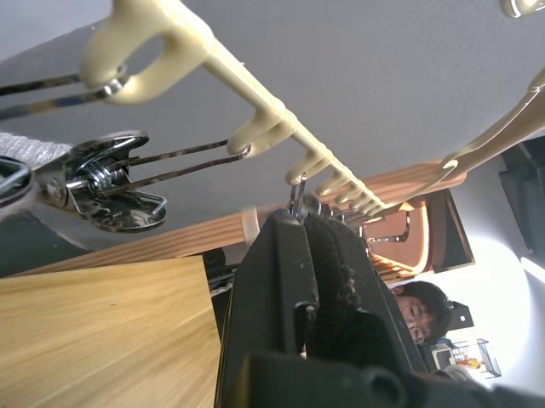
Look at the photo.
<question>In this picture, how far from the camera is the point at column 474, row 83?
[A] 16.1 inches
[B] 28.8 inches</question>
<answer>[A] 16.1 inches</answer>
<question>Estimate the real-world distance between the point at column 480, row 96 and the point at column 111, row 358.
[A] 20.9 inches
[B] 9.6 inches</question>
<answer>[A] 20.9 inches</answer>
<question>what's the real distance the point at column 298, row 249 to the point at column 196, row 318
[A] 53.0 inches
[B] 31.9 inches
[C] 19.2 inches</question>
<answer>[C] 19.2 inches</answer>
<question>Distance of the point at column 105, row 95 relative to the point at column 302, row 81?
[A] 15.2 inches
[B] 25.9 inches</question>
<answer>[A] 15.2 inches</answer>
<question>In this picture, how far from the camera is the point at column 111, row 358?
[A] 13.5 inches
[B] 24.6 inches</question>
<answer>[A] 13.5 inches</answer>
